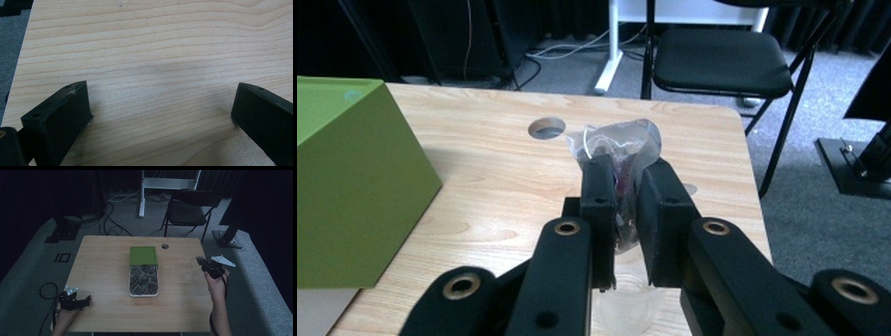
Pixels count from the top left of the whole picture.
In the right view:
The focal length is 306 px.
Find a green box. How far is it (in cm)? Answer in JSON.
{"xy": [346, 183], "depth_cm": 22.4}
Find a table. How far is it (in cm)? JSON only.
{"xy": [509, 183], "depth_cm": 33.6}
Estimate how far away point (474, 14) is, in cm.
138.5
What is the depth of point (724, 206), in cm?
29.7
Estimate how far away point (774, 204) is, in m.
1.04
